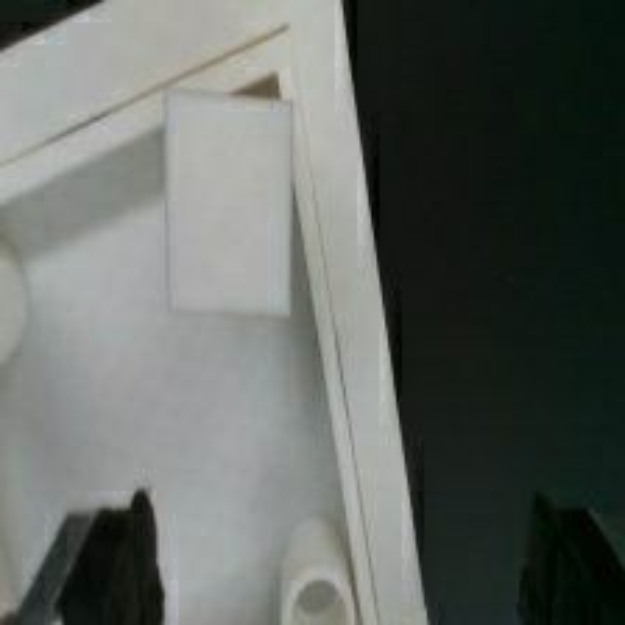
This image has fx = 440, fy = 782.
Guess how far pixel (489, 182) is from the lens. Answer: approximately 0.207 metres
Guess how far pixel (486, 548) is from the lens. Answer: approximately 0.230 metres
How long would a straight line from pixel (489, 182) to pixel (101, 244) be? Answer: approximately 0.175 metres
Let me know the depth of pixel (263, 327). Answer: approximately 0.201 metres
How far away from the viewer does pixel (101, 244) sit? Answer: approximately 0.190 metres
Estimate, in the real 3D scene, the distance from pixel (570, 322) to pixel (82, 121). Answer: approximately 0.223 metres
Does pixel (82, 121) sit beyond the 0.2 metres mark from the camera? Answer: no
How much distance separates the camera from pixel (604, 464)? Answer: approximately 0.231 metres
